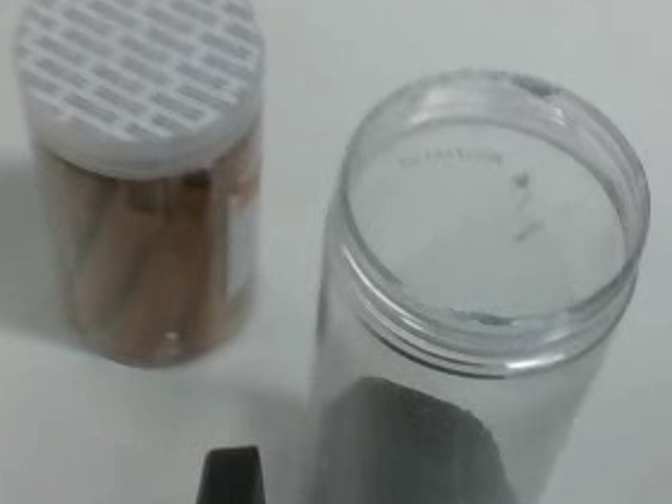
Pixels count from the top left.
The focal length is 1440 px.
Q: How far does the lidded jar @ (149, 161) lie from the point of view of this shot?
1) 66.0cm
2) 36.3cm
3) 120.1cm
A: 2)
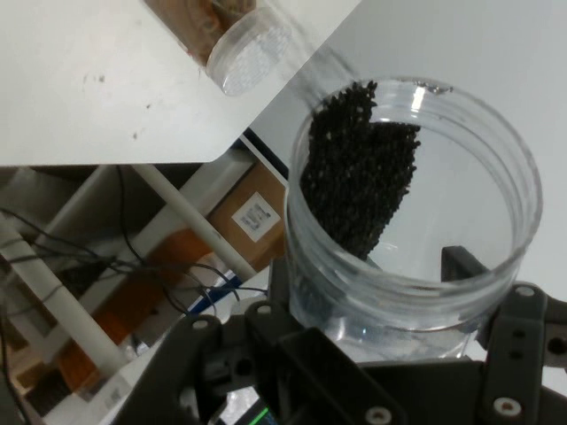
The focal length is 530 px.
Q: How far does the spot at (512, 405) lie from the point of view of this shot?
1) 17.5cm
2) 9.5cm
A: 2)
